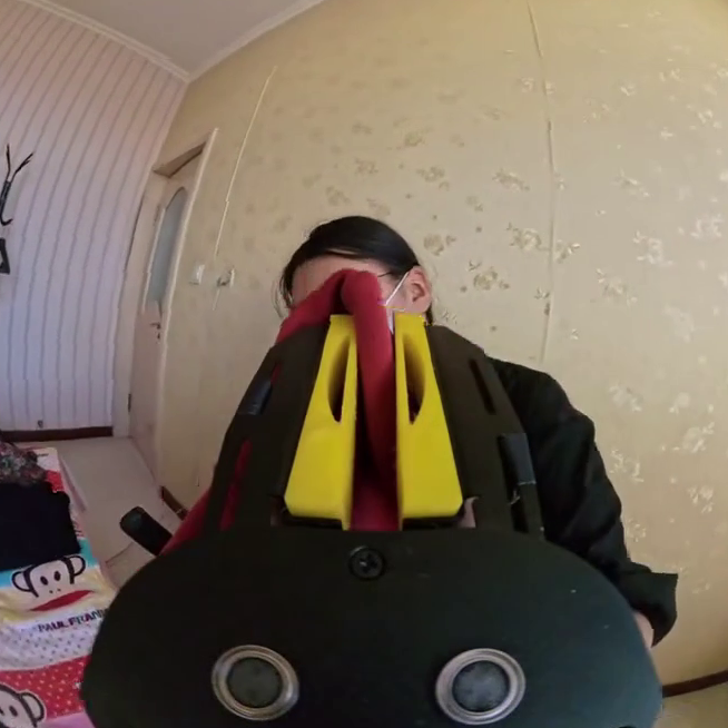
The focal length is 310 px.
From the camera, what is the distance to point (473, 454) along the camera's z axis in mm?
73

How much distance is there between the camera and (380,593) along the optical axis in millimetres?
48

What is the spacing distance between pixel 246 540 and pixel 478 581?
0.144 ft

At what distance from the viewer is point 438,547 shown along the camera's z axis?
0.053 metres

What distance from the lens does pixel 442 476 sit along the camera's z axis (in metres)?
0.070

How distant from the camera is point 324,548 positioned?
0.054 metres

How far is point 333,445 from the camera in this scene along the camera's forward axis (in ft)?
0.250

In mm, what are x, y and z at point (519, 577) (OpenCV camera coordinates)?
(28, 41, 48)

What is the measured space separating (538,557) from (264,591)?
0.051m

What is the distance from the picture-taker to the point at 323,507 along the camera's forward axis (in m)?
0.066

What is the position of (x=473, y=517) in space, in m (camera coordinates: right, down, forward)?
(0.023, 0.034, 0.063)

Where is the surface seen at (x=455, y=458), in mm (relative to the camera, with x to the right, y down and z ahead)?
(22, 23, 73)

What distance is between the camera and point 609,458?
2.682 ft

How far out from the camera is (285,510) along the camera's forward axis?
0.222 feet
